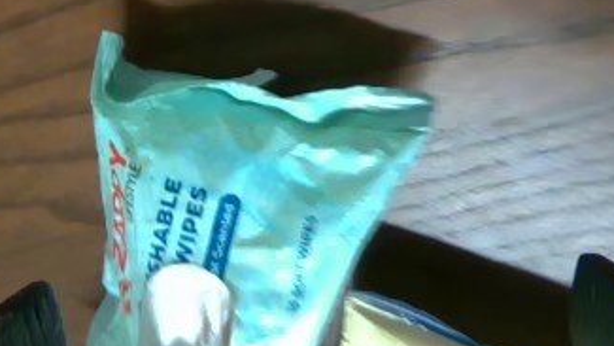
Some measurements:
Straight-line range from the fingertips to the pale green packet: 0.04 m.
